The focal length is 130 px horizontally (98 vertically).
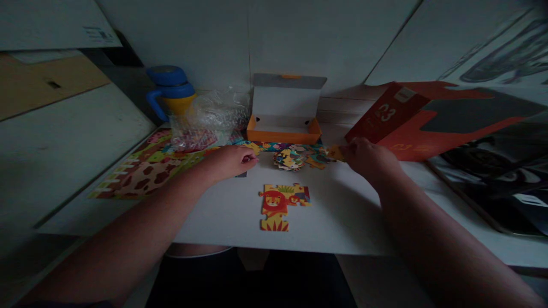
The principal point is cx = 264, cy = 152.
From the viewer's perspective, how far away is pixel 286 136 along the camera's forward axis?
43.0cm

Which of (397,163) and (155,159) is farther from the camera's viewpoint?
(155,159)

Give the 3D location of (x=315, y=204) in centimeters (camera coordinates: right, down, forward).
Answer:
(11.0, 14.9, 28.8)

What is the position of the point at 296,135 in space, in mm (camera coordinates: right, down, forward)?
(101, -72, 425)

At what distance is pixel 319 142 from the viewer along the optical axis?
0.44 metres

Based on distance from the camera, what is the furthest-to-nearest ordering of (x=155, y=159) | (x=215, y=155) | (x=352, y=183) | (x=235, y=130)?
(x=235, y=130) > (x=155, y=159) > (x=352, y=183) > (x=215, y=155)

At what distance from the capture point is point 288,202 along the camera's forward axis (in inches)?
11.41

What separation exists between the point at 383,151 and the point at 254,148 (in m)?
0.31

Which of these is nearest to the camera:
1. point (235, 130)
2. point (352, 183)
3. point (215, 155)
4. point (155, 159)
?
point (215, 155)

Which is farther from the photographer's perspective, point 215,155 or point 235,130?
point 235,130

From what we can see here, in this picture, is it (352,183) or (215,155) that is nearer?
(215,155)

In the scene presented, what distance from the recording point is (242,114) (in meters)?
0.43

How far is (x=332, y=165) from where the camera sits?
371mm

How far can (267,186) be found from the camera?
31.7cm

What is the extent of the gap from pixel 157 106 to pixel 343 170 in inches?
22.71

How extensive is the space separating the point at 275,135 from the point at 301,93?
208mm

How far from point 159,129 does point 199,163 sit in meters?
0.36

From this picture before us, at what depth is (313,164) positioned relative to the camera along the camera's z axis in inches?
14.69

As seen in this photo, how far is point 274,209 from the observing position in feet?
0.91

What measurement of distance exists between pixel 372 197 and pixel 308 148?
0.22 metres

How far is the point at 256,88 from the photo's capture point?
43.8cm

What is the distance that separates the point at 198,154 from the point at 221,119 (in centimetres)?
15.0

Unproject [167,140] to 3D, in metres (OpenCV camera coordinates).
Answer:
(-0.310, -0.048, 0.420)
